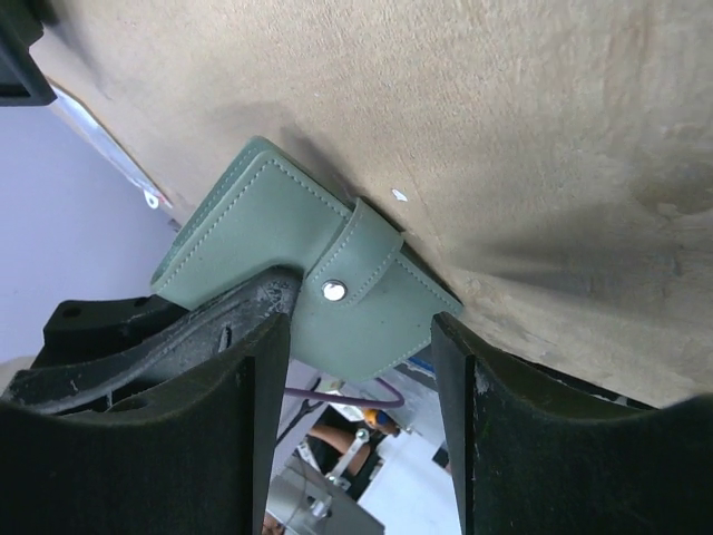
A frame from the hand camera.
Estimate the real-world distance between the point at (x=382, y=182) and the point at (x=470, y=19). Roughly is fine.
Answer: 7 cm.
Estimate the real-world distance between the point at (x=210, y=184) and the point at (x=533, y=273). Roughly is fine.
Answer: 25 cm.
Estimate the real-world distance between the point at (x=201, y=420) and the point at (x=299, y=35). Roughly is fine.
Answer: 9 cm.
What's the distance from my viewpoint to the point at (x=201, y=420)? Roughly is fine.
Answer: 7 cm.
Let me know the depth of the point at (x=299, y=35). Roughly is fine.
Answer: 11 cm.
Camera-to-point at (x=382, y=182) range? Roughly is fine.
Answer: 14 cm.
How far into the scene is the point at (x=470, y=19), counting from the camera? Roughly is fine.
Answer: 7 cm.
